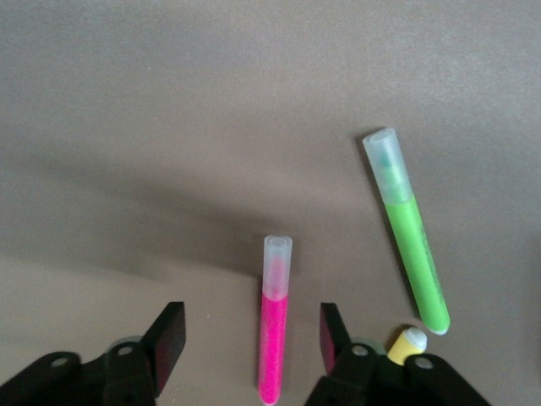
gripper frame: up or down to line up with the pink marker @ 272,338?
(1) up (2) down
(2)

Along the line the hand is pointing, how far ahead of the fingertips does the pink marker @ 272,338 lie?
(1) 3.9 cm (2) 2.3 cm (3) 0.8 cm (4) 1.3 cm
(1)

